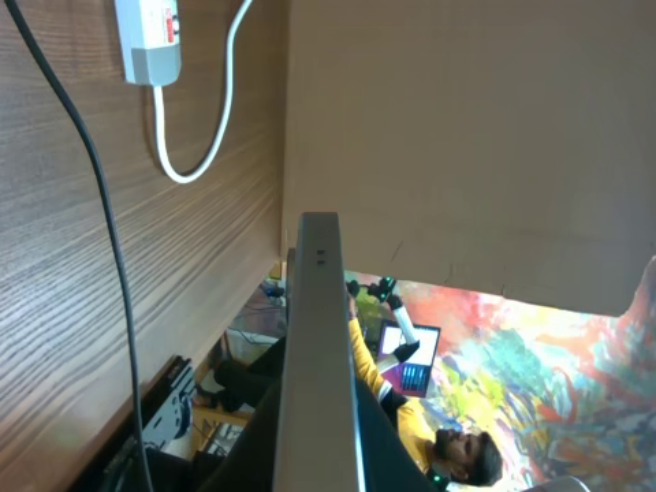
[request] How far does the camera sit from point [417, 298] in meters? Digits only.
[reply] 2.596
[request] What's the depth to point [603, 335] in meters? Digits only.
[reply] 2.398
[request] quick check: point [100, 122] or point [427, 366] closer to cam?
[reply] point [100, 122]
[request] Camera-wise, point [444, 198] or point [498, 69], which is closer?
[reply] point [498, 69]
